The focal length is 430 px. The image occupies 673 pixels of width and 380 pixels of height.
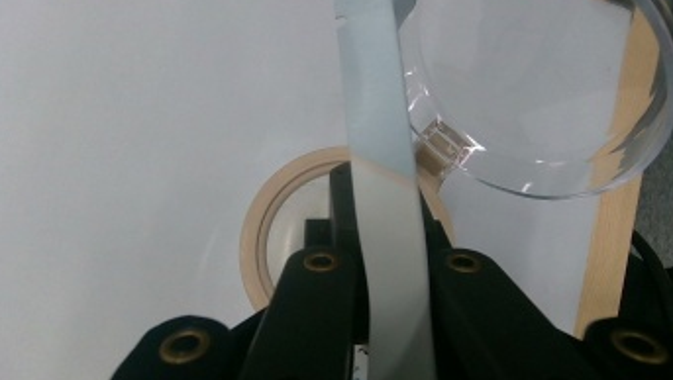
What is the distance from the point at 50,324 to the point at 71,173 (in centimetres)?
8.6

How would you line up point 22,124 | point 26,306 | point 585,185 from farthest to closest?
point 22,124 → point 26,306 → point 585,185

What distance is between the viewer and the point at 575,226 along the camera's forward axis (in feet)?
0.86

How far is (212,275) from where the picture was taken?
9.51 inches

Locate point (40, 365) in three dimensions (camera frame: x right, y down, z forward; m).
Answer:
(-0.162, 0.096, 0.227)

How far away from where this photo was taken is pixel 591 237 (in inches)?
10.33

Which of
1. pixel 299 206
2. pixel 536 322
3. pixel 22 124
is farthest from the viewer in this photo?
pixel 22 124

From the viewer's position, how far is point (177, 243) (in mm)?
245

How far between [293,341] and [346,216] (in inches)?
1.47

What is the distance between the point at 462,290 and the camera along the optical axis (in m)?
0.07

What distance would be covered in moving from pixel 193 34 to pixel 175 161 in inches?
3.28

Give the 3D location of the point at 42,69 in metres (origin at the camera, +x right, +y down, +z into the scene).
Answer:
(-0.180, -0.074, 0.263)

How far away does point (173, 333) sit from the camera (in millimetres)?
64

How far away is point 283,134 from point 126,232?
107mm

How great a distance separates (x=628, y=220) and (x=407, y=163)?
25.3 centimetres

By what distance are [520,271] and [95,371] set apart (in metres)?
0.25

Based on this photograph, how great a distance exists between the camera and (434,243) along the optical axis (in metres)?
0.09

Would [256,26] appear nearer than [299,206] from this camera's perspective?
No

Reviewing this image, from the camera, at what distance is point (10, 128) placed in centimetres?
25.4

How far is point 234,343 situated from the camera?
0.06 meters

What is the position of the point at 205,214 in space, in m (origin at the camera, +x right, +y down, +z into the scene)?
(-0.077, 0.014, 0.249)

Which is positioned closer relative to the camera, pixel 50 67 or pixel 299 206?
pixel 299 206

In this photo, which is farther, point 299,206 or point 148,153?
point 148,153
